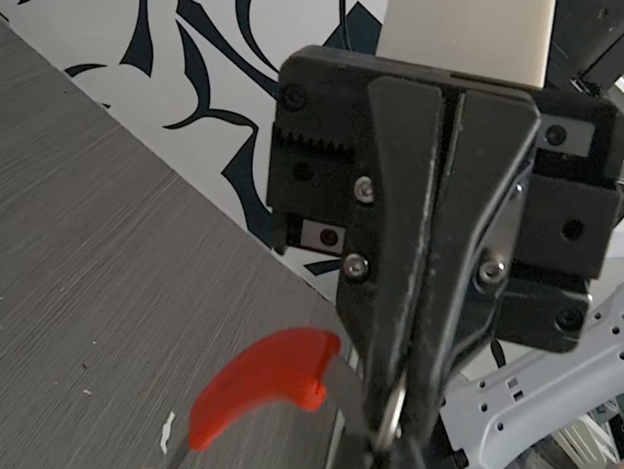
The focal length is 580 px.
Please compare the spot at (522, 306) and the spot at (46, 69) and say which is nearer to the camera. the spot at (522, 306)
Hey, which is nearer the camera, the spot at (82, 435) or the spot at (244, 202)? the spot at (82, 435)
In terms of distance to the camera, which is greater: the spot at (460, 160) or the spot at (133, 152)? the spot at (133, 152)
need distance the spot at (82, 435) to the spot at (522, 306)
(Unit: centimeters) about 40.1 cm
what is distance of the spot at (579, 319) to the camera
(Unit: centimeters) about 16.9 cm
